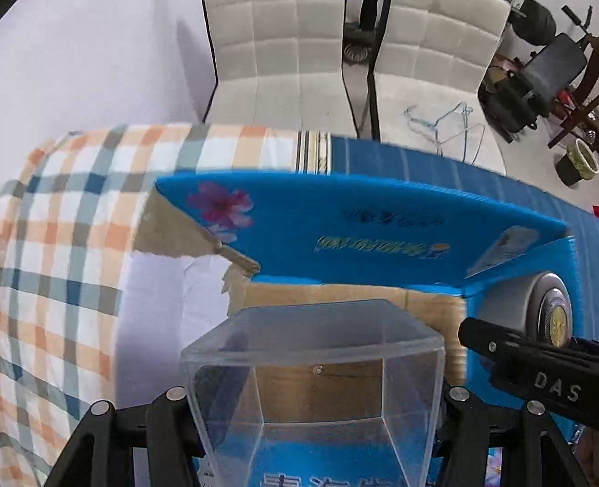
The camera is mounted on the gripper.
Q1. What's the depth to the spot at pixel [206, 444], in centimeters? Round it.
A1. 7 cm

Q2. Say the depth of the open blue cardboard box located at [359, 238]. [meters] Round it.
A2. 0.20 m

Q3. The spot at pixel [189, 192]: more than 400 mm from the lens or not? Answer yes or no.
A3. No

